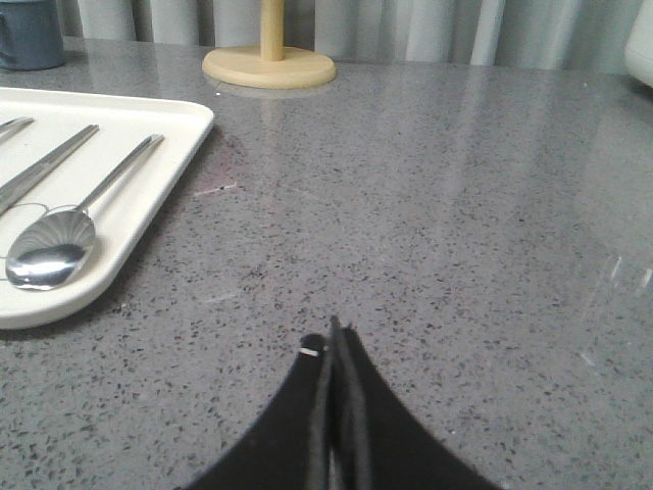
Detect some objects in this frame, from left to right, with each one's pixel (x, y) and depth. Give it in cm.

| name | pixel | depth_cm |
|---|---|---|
| dark blue mug | [31, 37] | 49.4 |
| metal spoon | [51, 250] | 23.5 |
| white tray | [123, 213] | 28.3 |
| wooden paper towel holder | [270, 64] | 54.4 |

